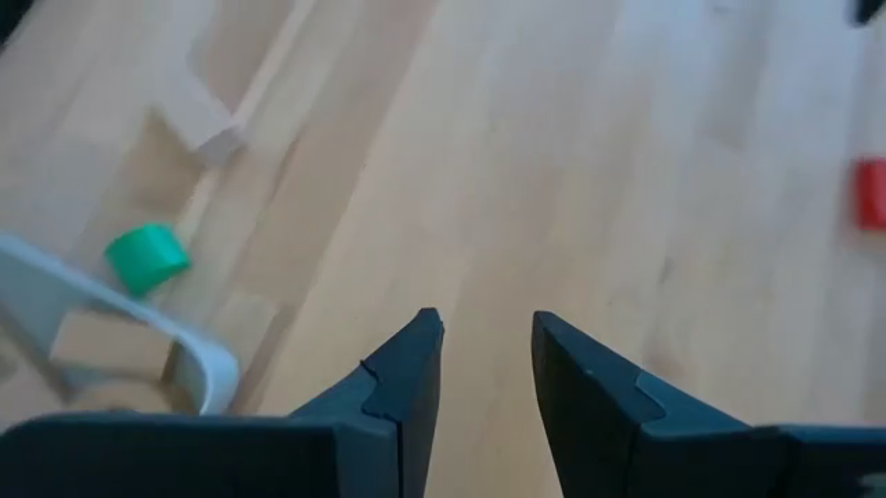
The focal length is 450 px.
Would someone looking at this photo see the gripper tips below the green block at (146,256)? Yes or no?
Yes.
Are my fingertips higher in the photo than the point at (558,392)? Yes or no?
Yes.
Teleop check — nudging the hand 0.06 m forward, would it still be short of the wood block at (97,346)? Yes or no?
Yes.
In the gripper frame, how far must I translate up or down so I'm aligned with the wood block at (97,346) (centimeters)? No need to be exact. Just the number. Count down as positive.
8
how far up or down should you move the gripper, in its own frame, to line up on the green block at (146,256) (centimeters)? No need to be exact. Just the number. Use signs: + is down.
4
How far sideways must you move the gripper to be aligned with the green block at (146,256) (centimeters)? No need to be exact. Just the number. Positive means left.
19
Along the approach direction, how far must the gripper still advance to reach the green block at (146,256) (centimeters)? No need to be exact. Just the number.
15
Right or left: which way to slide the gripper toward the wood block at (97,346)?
left
